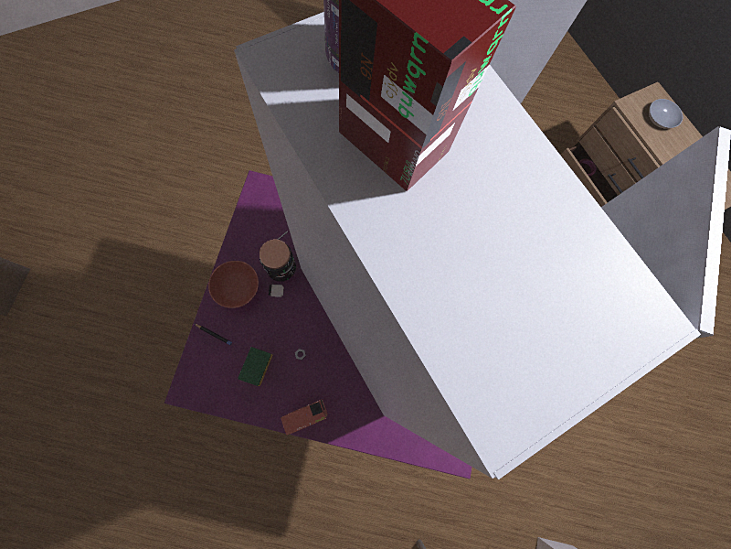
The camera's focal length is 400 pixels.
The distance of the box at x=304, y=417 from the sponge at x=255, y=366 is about 0.237 m.
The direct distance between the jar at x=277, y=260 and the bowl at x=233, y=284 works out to 0.187 m.
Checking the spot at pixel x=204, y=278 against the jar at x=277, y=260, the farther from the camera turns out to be the spot at pixel x=204, y=278.
